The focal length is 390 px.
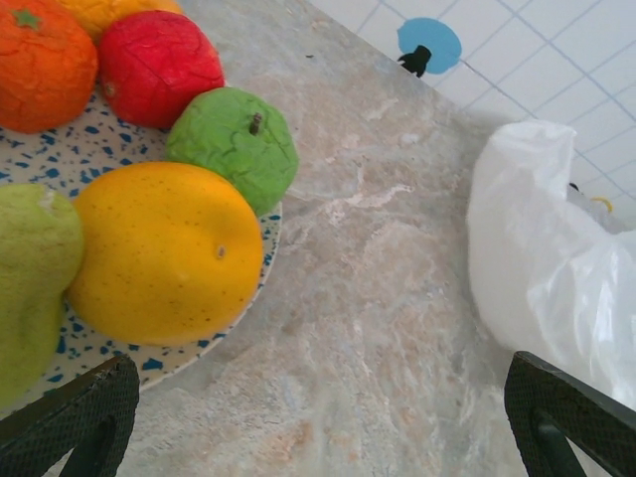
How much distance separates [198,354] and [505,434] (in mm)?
249

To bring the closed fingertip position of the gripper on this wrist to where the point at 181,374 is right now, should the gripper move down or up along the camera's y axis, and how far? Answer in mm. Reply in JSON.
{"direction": "down", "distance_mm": 33}

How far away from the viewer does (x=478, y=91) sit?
20.62 inches

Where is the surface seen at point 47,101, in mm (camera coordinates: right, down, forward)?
(-124, -64, 177)

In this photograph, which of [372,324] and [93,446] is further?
[372,324]

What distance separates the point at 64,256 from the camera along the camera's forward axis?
0.115 metres

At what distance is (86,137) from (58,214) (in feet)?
0.403

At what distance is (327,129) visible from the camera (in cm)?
34.0

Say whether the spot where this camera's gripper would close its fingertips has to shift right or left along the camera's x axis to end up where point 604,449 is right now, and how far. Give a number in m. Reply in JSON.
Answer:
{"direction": "right", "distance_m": 0.046}

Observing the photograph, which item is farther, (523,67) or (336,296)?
(523,67)

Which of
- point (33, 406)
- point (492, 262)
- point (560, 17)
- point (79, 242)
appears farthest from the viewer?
point (560, 17)

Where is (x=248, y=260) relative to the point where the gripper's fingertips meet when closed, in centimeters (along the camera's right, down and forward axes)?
(-2.9, -2.5, 6.3)

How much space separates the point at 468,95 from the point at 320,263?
1.289 ft

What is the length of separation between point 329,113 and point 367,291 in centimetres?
16.8

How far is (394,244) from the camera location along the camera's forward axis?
322 millimetres

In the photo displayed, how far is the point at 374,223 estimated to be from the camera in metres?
0.320

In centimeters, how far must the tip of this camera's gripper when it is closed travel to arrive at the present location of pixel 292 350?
14.0

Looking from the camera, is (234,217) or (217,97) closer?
(234,217)

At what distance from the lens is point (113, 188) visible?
0.463 ft

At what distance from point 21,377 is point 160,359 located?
0.202 ft

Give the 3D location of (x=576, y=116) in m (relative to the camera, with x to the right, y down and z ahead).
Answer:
(0.367, -0.175, 0.544)

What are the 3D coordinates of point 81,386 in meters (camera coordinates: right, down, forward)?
(-0.046, 0.028, 0.075)

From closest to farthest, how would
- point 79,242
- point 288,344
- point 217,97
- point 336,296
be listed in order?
point 79,242 → point 217,97 → point 288,344 → point 336,296

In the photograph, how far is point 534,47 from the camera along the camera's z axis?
467mm

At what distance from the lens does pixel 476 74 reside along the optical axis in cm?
50.2

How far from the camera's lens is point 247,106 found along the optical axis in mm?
204

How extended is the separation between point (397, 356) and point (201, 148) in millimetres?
189
